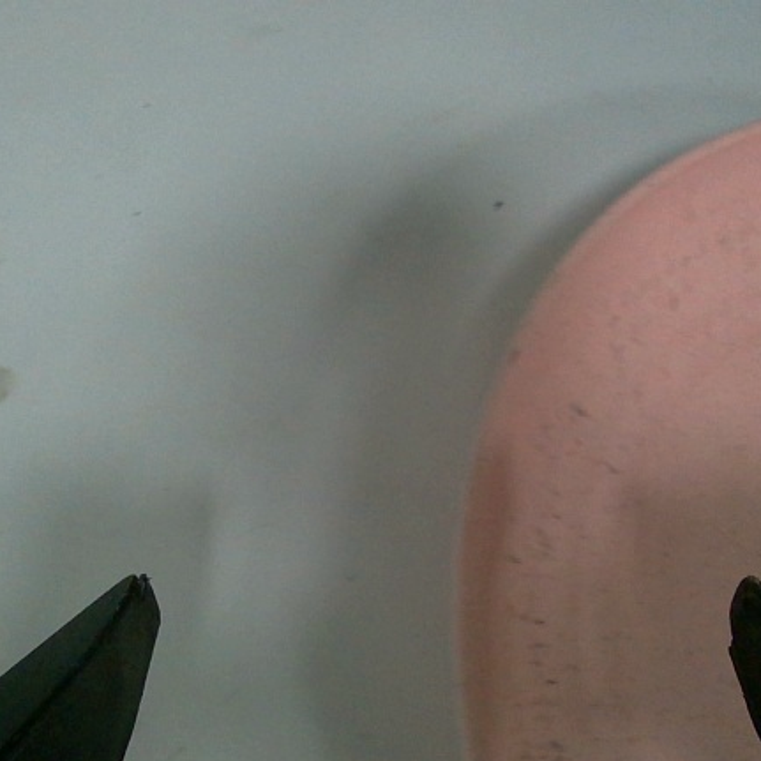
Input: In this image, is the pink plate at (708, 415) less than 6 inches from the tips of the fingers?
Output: Yes.
